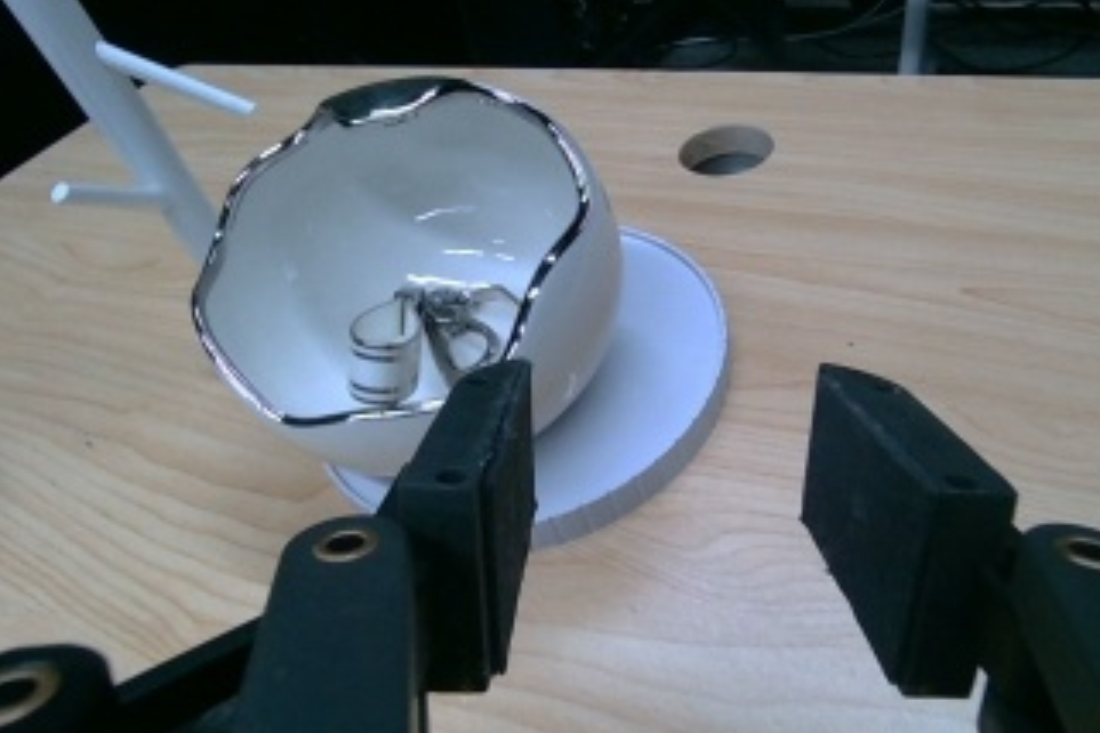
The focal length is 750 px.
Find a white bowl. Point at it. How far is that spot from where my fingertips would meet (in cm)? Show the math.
Where the fingertips would meet: pixel (671, 440), depth ~ 11.2 cm
White bowl: pixel (430, 200), depth ~ 29.1 cm
Ahead = object depth - fingertip depth = 29.1 - 11.2 = 17.9 cm
Right of the fingertips ~ -8.0 cm
Down from the fingertips ~ -8.3 cm
Distance = sqrt(ahead**2 + right**2 + down**2) = sqrt(17.9**2 + (-8.0)**2 + (-8.3)**2) = 21.3 cm
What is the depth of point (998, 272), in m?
0.294
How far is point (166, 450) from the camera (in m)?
0.323
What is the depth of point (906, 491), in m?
0.076
